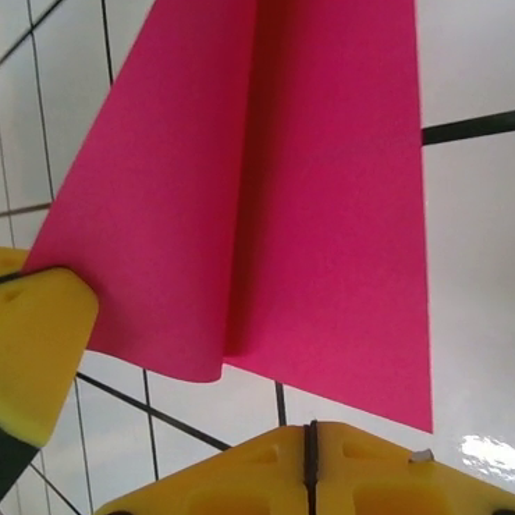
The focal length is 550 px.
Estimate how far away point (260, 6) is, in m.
0.156
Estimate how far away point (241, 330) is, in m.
0.185
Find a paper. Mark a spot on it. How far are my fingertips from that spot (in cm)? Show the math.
Where the fingertips would meet: at (312, 455), depth ≈ 9.3 cm
Paper: at (255, 135), depth ≈ 16.6 cm
Ahead = object depth - fingertip depth = 16.6 - 9.3 = 7.3 cm
Right of the fingertips ≈ -1.6 cm
Down from the fingertips ≈ -7.0 cm
Distance = √(ahead² + right² + down²) = √(7.3² + (-1.6)² + (-7.0)²) = 10.2 cm
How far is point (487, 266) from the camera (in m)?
0.115
